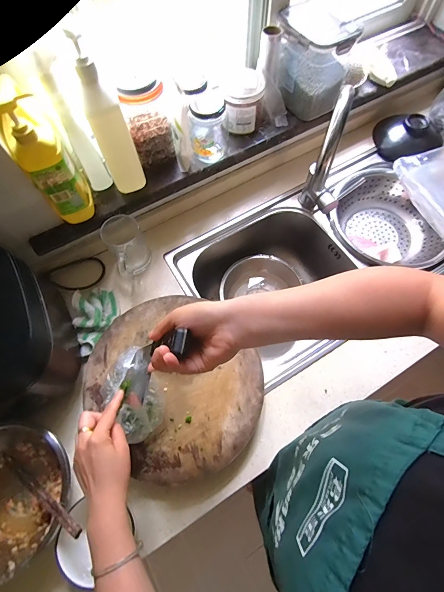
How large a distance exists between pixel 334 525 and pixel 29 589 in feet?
2.013

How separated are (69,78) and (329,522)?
0.687 m

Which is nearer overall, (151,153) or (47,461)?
(47,461)

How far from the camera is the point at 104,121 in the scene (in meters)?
0.510

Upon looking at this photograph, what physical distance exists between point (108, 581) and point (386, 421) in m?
0.339

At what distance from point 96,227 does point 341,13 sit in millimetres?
1020

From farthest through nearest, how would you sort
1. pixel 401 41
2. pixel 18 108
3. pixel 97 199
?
pixel 401 41, pixel 97 199, pixel 18 108

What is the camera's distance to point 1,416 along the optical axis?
0.487 m

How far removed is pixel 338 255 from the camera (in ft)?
2.585

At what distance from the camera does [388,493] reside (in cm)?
21.0

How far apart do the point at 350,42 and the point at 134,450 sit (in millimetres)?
887

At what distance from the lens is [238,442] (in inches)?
21.13

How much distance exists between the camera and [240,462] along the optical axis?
55.2 cm

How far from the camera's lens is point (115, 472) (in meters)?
0.401

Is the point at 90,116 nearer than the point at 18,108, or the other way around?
the point at 18,108

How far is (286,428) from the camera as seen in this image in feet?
1.906

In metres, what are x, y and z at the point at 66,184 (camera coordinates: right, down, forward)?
(-0.275, -0.197, 0.536)

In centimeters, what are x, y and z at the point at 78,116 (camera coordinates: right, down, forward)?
(-25.6, -32.0, 54.0)

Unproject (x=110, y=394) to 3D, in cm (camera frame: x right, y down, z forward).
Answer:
(-17.7, 15.6, 47.8)

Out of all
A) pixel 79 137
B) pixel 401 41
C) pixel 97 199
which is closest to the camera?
pixel 79 137

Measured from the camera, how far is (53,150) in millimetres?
483

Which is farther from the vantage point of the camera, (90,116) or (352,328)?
(90,116)

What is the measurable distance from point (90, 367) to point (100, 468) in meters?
0.238
